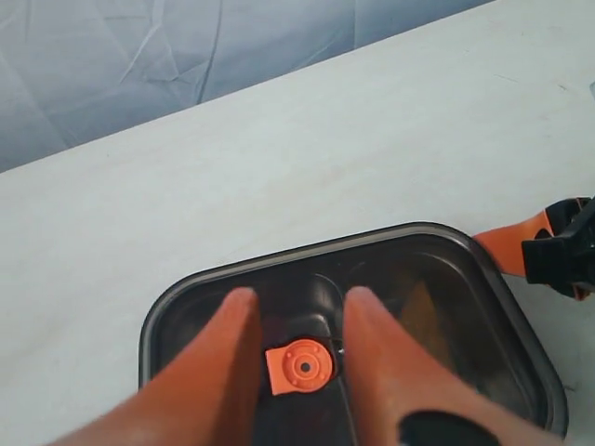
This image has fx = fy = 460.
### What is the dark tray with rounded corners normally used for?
It is normally used for holding or carrying things.

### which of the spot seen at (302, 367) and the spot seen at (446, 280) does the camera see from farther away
The spot seen at (446, 280).

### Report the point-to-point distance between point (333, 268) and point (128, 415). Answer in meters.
~0.264 m.

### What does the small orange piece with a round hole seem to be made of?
It seems to be made of plastic.

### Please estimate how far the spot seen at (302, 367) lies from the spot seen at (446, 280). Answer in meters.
~0.125 m.

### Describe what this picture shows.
Two blurry orange gripper fingers reach over a dark tray holding a small orange piece with a hole, on a pale surface with a black and orange object at the right and bluish-grey sheeting behind.

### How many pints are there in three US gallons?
There are 24 US pints in three US gallons.

